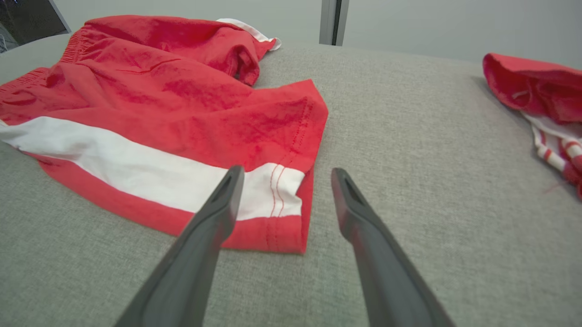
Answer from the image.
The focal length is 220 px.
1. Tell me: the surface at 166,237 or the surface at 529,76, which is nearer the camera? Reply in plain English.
From the camera's viewpoint, the closer of the surface at 166,237 and the surface at 529,76 is the surface at 166,237.
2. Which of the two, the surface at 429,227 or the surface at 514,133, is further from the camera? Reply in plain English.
Seen from the camera, of the surface at 429,227 and the surface at 514,133 the further one is the surface at 514,133.
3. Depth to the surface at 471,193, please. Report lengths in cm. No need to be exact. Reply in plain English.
From where the picture was taken, the surface at 471,193 is about 14 cm away.
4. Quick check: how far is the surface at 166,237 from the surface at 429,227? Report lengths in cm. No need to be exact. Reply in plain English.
The surface at 166,237 and the surface at 429,227 sit about 15 cm from each other.
